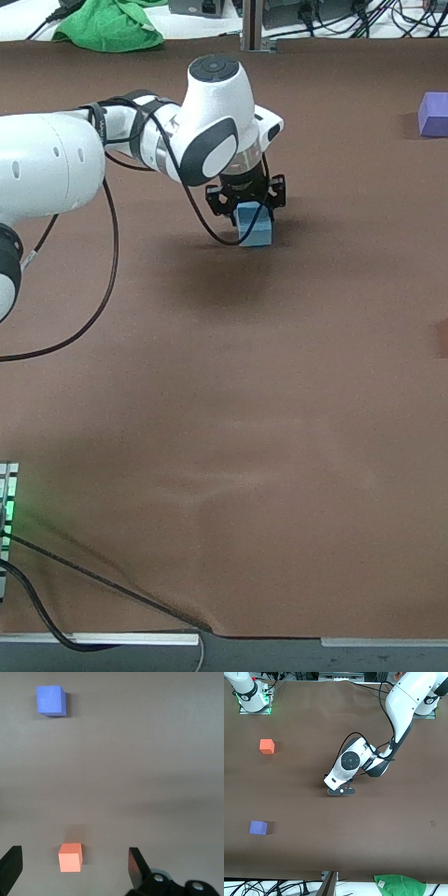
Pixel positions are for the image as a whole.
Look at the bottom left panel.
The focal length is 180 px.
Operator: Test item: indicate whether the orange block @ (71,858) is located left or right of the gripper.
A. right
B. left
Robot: B
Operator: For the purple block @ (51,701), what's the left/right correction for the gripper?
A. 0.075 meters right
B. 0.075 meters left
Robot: B
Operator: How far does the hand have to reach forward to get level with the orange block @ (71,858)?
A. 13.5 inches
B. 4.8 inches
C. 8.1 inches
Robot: A
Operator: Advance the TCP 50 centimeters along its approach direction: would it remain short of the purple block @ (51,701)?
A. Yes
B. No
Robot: B
